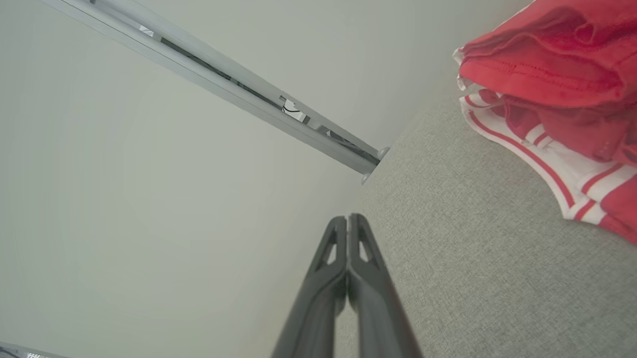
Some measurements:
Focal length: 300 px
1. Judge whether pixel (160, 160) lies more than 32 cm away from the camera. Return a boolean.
True
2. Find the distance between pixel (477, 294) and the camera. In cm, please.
About 17.6 cm from the camera.
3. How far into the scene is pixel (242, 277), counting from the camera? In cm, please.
84.0 cm, roughly.
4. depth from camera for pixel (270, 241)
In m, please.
That's 0.796 m.
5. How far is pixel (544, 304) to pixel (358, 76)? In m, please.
Looks like 0.580 m.
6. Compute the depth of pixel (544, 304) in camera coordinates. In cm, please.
It's roughly 14.1 cm from the lens.
